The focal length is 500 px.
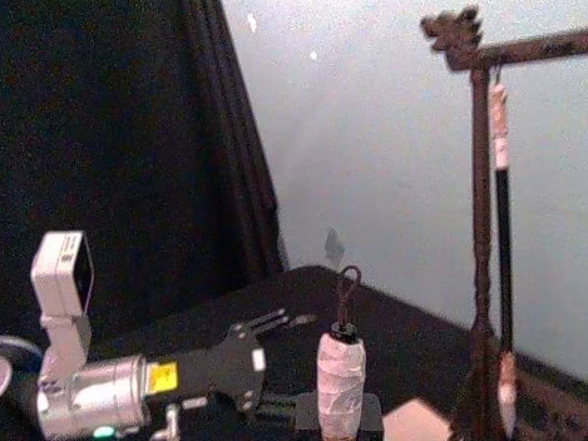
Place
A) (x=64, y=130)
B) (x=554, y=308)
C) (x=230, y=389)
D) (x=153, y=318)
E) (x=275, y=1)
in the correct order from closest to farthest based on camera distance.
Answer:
(x=230, y=389) < (x=554, y=308) < (x=275, y=1) < (x=64, y=130) < (x=153, y=318)

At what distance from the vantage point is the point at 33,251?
0.868 metres

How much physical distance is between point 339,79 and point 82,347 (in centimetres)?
52.1

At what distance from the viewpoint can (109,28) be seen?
0.886 m

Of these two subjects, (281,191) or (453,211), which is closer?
(453,211)

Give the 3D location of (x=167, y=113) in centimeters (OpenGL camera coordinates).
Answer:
(-23.7, 20.0, -95.2)

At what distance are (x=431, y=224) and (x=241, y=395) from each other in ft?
1.198

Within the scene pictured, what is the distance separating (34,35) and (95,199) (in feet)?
0.920

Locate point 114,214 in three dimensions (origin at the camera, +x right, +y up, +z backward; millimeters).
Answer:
(-331, 9, -927)

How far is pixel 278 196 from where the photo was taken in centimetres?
100.9

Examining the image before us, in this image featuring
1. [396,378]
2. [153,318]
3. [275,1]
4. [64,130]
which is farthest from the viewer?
[153,318]

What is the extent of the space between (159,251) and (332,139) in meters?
0.421

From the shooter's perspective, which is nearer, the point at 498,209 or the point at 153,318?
the point at 498,209

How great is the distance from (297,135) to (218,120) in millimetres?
187

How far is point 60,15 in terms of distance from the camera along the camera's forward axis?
2.776 feet

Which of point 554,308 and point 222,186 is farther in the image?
point 222,186

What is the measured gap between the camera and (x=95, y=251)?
91.8 cm

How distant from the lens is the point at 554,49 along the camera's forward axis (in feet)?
0.860

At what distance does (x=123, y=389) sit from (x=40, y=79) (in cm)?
65.5

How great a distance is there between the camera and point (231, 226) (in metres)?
1.034

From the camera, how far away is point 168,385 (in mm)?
390

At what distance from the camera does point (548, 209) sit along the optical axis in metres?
0.480

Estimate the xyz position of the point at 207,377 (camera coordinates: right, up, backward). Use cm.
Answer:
(-6.9, -12.7, -39.2)
